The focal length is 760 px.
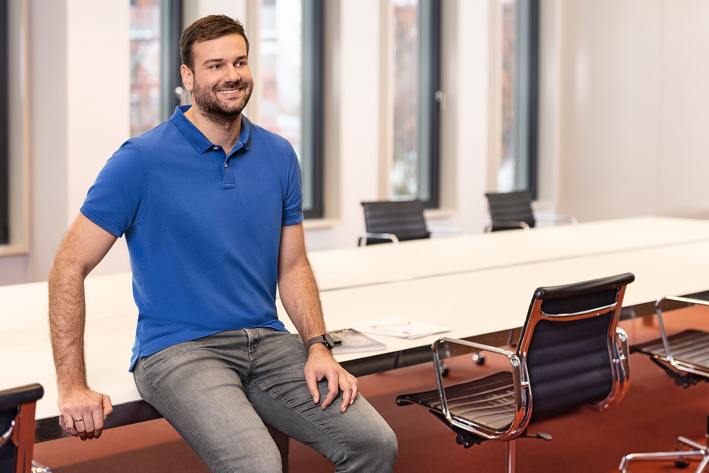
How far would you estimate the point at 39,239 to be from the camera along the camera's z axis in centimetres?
499

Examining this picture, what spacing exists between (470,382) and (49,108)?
3.69 meters

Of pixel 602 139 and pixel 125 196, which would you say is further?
pixel 602 139

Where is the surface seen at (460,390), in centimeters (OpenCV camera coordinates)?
(34, 49, 241)

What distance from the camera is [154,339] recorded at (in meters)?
1.76

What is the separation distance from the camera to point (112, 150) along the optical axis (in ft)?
16.7

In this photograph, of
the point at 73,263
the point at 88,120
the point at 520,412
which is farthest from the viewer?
the point at 88,120

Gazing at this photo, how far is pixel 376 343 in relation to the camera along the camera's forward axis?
2.10 metres

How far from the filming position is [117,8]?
5035mm

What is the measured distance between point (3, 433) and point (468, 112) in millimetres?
6604

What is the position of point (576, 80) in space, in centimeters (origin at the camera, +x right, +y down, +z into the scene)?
(240, -168, 819)

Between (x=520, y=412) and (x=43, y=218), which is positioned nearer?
(x=520, y=412)

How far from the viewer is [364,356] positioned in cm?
198

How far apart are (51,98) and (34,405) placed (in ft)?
13.8

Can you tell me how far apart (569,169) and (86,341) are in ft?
23.0

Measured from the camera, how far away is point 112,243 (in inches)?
68.4

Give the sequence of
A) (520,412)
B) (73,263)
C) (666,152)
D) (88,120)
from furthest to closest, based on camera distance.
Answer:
(666,152) → (88,120) → (520,412) → (73,263)

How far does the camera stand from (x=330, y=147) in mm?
6664

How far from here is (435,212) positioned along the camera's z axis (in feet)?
24.0

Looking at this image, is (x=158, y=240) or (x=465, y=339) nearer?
(x=158, y=240)

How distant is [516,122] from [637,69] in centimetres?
141

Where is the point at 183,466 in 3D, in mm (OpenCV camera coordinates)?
(-639, 857, 2832)

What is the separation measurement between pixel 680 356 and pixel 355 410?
5.34ft
